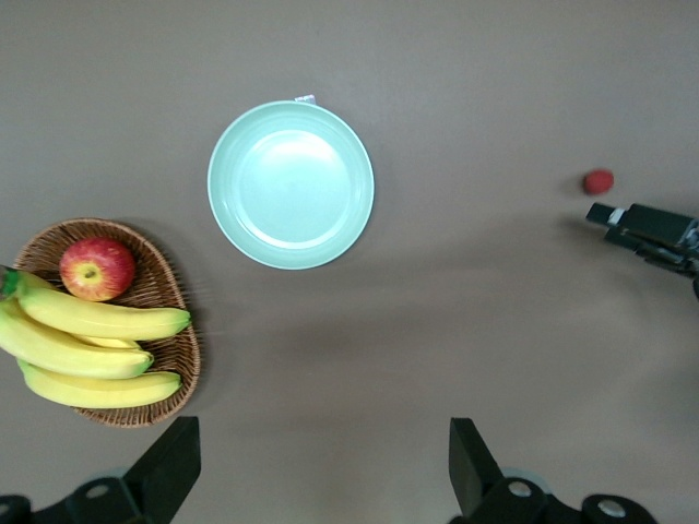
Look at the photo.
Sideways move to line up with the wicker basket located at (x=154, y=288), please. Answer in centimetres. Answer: Left: 24.1 centimetres.
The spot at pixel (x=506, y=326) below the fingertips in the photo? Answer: No.
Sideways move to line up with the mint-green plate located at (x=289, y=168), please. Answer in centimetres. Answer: Left: 6.7 centimetres.
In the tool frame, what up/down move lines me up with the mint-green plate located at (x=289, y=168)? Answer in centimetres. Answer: Up: 15.0 centimetres.
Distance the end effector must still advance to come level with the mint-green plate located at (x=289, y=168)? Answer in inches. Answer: Approximately 14.4 inches.
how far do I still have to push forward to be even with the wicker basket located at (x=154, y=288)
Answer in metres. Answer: Approximately 0.369 metres.
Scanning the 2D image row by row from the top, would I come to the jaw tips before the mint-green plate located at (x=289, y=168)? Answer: No.
